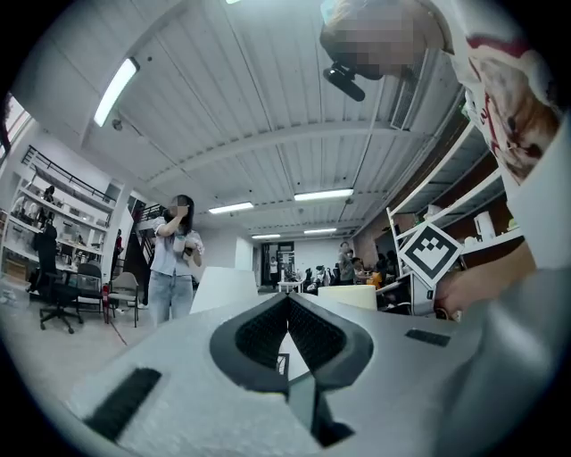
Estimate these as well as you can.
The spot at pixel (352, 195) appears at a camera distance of 3.52 metres.
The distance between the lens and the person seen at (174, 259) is 0.87 metres.
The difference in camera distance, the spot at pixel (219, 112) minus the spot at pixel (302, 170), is -1.25 metres.
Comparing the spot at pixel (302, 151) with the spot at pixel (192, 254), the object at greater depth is the spot at pixel (302, 151).
